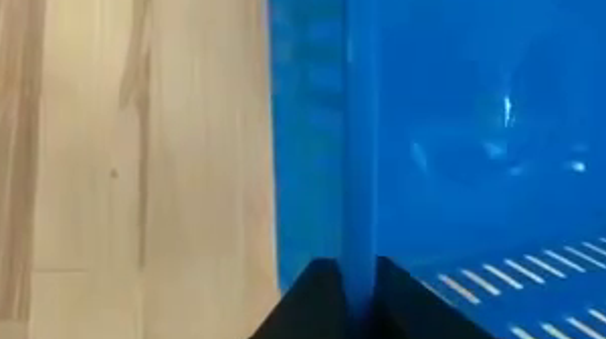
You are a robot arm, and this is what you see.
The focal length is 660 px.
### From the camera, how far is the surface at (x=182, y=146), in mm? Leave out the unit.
295

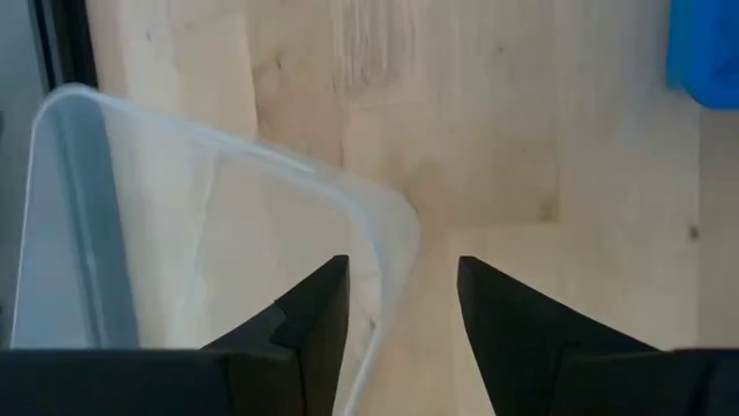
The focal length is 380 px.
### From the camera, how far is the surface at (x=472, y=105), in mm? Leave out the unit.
161

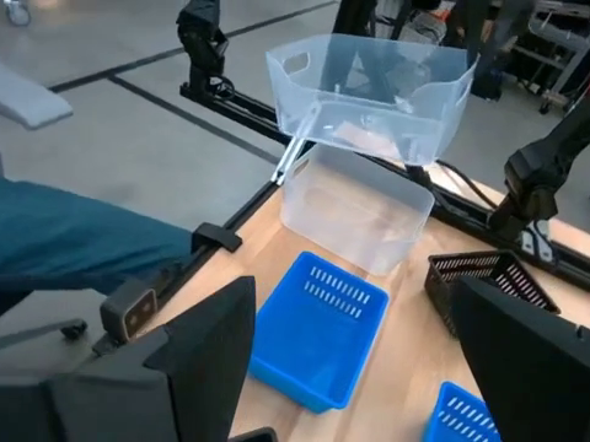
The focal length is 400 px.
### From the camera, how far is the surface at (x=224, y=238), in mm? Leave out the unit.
510

